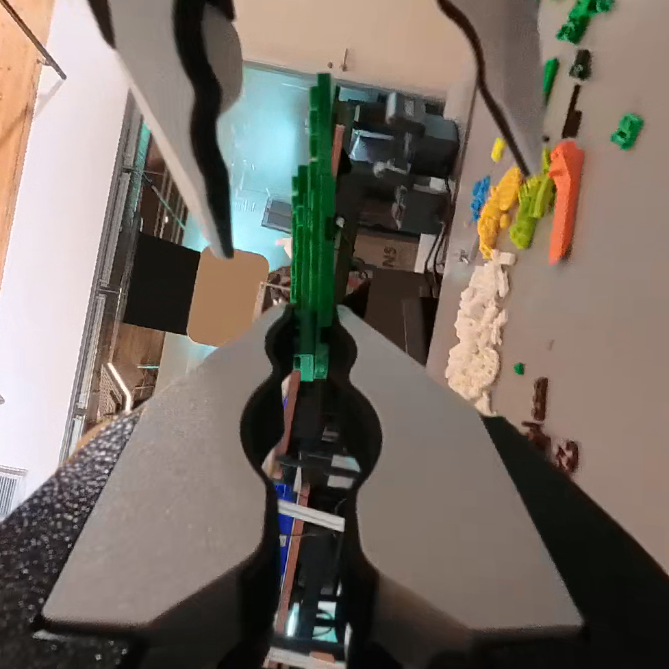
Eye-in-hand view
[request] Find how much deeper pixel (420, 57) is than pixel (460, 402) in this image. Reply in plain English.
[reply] Just about 4.229 m.
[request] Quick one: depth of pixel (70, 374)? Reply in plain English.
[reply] Around 3.937 m.
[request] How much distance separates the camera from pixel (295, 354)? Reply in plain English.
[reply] That's 0.130 m.
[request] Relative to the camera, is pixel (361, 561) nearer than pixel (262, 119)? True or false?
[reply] true
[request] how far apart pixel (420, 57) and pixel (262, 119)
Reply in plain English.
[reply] 1.278 m
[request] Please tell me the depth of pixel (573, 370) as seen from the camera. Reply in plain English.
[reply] About 0.293 m.
